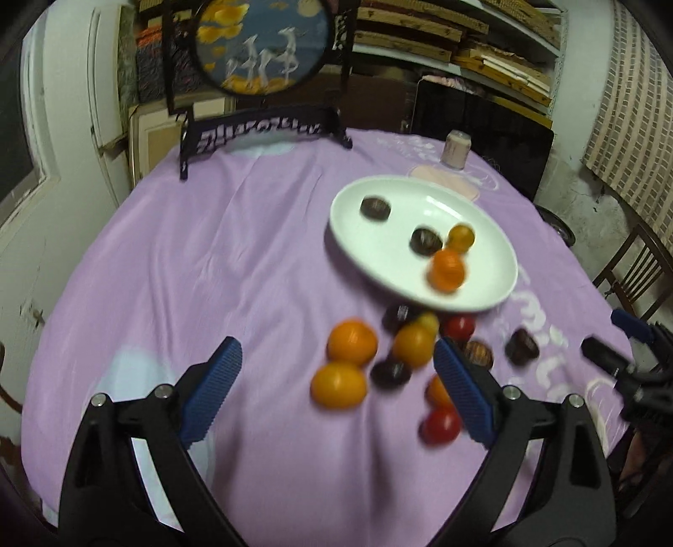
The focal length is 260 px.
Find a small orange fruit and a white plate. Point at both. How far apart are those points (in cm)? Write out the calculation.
Small orange fruit: pixel (351, 342), depth ≈ 18.9 cm
White plate: pixel (377, 245), depth ≈ 30.8 cm
Offset in the image plane ≈ 9.1 cm
Depth offset = 30.8 - 18.9 = 11.9 cm
Distance = √(offset in the image plane² + depth offset²) = √(9.1² + 11.9²) = 15.0 cm
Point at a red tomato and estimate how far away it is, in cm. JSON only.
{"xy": [442, 426], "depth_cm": 15.0}
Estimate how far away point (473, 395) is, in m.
0.071
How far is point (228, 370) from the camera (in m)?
0.096
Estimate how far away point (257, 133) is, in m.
0.506
